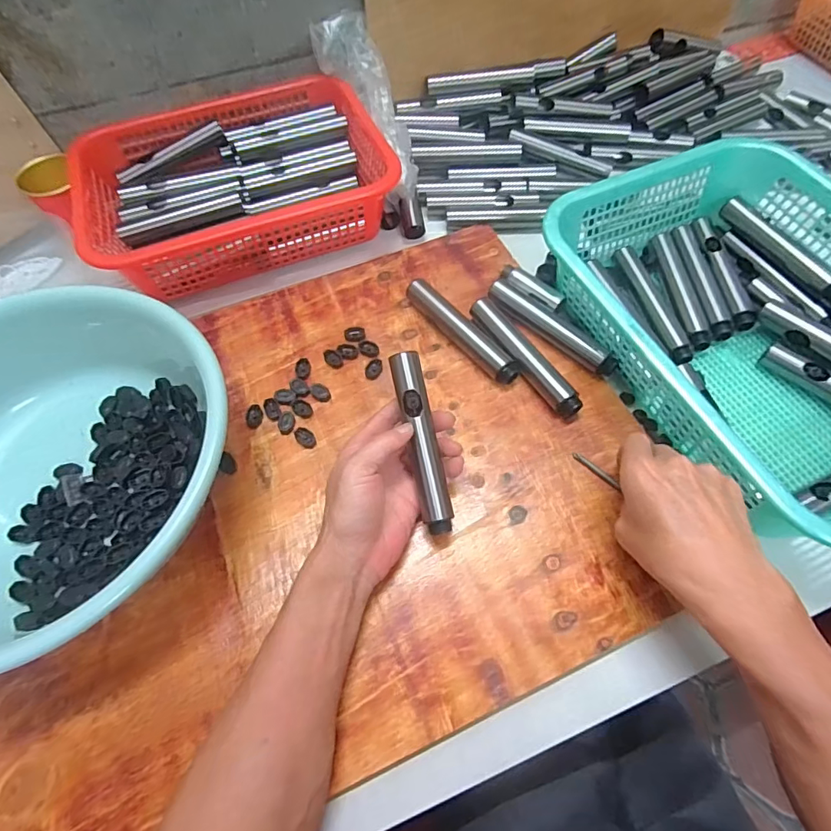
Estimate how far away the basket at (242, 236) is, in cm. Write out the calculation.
Opposite edges: (70, 230), (394, 150)
Real size ≈ 39.5 cm
Apparent size = sqrt((394 - 70)^2 + (230 - 150)^2) = 334 px
Focal length ≈ 480 px
Depth = focal length * real size / apparent size = 480 * 39.5 / 334 = 56.8 cm
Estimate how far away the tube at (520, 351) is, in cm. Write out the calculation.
Opposite edges: (475, 301), (577, 414)
Real size ≈ 15.2 cm
Apparent size = sqrt((577 - 475)^2 + (414 - 301)^2) = 152 px
Depth = focal length * real size / apparent size = 480 * 15.2 / 152 = 48.0 cm
